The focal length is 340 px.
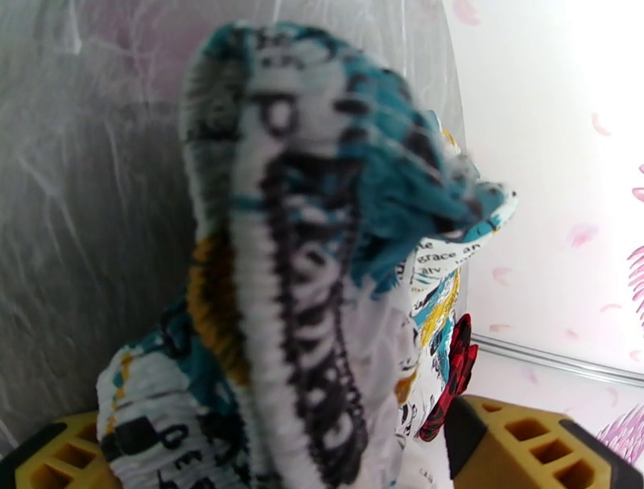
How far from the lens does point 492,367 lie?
759mm

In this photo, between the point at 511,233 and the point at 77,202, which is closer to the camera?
the point at 77,202

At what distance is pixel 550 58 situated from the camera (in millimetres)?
238

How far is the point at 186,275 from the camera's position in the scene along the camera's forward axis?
3.78 inches

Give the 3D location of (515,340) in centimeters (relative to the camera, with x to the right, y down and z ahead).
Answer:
(51.9, 22.9, 73.6)

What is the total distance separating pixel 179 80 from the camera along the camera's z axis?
78 mm

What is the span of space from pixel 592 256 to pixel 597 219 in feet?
0.281

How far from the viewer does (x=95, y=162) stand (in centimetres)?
6.5

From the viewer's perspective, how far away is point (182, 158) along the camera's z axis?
8.6 cm

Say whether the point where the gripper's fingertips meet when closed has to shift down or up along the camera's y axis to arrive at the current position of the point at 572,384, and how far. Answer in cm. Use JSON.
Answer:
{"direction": "down", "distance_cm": 30.1}

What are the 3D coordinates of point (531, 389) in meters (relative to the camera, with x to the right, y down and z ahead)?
(0.560, 0.355, 0.676)

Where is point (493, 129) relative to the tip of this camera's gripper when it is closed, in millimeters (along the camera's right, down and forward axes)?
(221, -202, 267)

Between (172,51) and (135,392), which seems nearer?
(135,392)

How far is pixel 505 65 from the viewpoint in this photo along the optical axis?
0.918 feet

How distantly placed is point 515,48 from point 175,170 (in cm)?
36.1

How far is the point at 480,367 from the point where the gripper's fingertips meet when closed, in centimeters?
84.6

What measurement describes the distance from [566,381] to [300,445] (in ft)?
3.110

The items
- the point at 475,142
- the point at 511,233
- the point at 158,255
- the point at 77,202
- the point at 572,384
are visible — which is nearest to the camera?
the point at 77,202

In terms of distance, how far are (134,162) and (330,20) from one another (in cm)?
10.8

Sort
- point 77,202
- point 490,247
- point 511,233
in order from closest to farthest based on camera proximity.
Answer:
point 77,202 < point 511,233 < point 490,247

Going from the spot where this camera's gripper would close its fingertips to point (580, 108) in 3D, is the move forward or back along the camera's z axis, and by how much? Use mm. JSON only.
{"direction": "forward", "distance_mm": 169}

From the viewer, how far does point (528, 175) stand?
379mm

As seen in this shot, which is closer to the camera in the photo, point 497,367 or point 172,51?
point 172,51

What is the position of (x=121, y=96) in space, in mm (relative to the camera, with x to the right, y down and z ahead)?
(-48, -38, 66)

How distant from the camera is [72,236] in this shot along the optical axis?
0.064 metres

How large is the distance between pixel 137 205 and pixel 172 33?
4.9 cm

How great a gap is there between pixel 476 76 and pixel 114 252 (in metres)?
0.391
